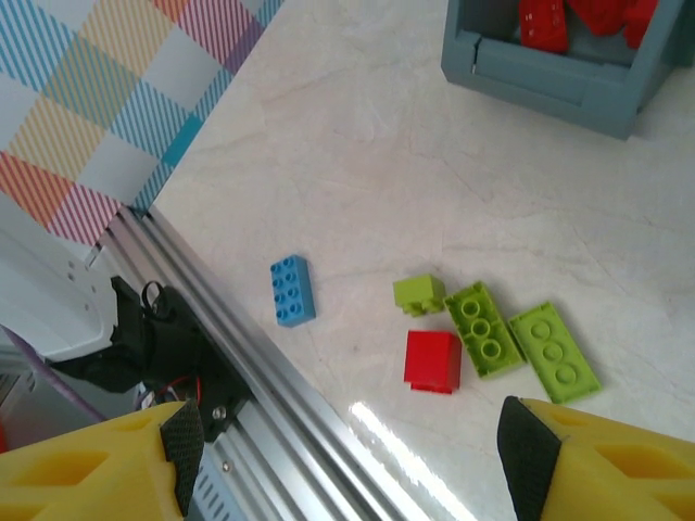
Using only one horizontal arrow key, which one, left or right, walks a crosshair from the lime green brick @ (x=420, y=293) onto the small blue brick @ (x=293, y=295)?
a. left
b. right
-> a
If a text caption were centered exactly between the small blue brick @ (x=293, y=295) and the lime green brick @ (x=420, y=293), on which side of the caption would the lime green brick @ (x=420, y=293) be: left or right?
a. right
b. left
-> a
